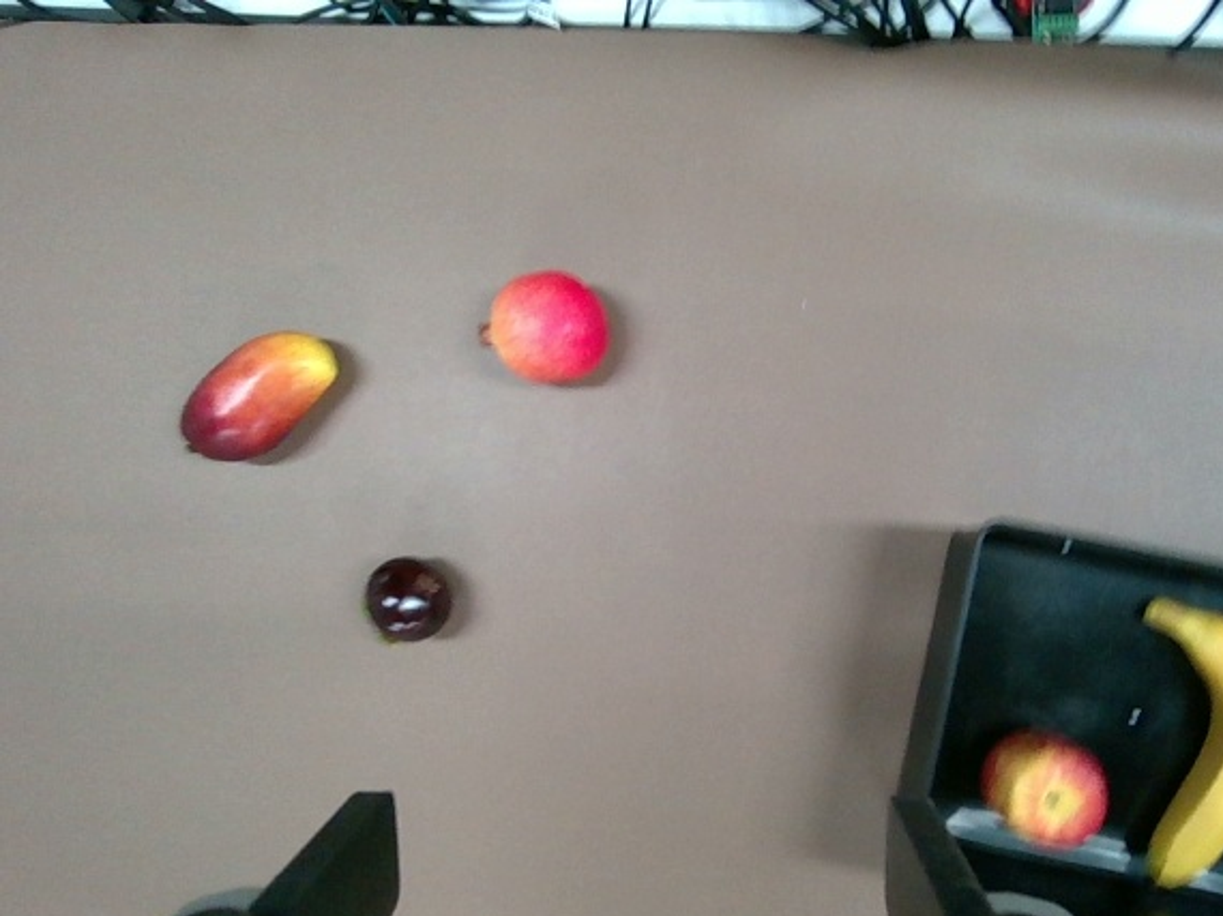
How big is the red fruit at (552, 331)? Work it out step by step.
Physical span ≈ 7.7 cm
Edges: (506, 285), (591, 370)
Span in pixels = √((591 − 506)² + (370 − 285)²) = 120 px
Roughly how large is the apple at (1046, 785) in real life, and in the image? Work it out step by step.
Physical span ≈ 7.0 cm
Edges: (1021, 836), (1069, 740)
Span in pixels = √((1069 − 1021)² + (836 − 740)²) = 107 px
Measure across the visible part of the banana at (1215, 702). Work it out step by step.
Physical span ≈ 16.6 cm
Edges: (1215, 611), (1217, 858)
Span in pixels = √((1217 − 1215)² + (858 − 611)²) = 247 px
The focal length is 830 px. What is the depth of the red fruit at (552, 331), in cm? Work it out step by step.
Distance from the camera = focal length × physical span / span in pixels = 830 × 7.7 / 120 = 53.3 cm
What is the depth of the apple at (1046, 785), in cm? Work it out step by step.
Distance from the camera = focal length × physical span / span in pixels = 830 × 7.0 / 107 = 54.3 cm
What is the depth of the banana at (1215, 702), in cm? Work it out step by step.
Distance from the camera = focal length × physical span / span in pixels = 830 × 16.6 / 247 = 55.8 cm
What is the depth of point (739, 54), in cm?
58.5
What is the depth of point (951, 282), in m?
0.581
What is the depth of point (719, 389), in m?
0.597
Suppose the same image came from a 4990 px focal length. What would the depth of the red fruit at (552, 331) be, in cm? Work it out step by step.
Distance from the camera = focal length × physical span / span in pixels = 4990 × 7.7 / 120 = 320.2 cm
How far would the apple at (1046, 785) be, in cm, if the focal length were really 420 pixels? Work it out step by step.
Distance from the camera = focal length × physical span / span in pixels = 420 × 7.0 / 107 = 27.5 cm
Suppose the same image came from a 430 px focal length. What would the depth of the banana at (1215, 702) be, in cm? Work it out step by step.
Distance from the camera = focal length × physical span / span in pixels = 430 × 16.6 / 247 = 28.9 cm
